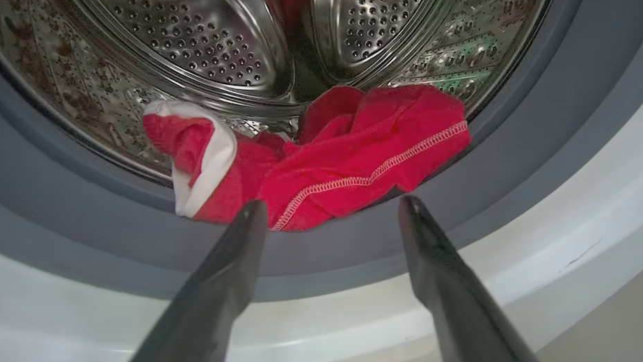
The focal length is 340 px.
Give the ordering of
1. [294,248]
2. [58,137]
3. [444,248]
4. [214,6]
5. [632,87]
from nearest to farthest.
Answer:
[444,248]
[632,87]
[58,137]
[294,248]
[214,6]

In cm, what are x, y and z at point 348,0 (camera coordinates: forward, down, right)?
(40.6, -22.5, 3.3)

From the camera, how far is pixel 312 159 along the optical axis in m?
0.24

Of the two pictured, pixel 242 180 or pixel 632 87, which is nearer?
pixel 632 87

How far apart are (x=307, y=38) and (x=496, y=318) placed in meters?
0.43

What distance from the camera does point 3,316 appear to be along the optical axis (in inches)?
6.13

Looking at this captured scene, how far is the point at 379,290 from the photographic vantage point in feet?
0.78

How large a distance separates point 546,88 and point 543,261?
5.09 inches

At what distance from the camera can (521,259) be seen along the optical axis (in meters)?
0.24

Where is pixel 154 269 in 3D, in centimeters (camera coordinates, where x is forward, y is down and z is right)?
(18.7, 4.6, -8.7)

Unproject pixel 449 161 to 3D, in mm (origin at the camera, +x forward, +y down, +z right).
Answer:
(231, -13, 89)

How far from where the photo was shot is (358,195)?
23.8 centimetres

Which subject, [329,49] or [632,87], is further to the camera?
[329,49]

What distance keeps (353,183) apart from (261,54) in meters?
0.29

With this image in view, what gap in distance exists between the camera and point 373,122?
0.781 feet

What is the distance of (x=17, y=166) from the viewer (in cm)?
15.2

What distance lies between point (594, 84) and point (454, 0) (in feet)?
1.01

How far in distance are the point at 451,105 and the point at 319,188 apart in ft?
0.34

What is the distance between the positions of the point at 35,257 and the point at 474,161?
0.23 meters

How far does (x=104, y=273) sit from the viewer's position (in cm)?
16.8

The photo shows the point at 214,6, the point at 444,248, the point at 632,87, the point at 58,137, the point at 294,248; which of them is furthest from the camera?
the point at 214,6

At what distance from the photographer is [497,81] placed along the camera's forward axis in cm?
21.6

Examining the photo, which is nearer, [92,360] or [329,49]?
[92,360]
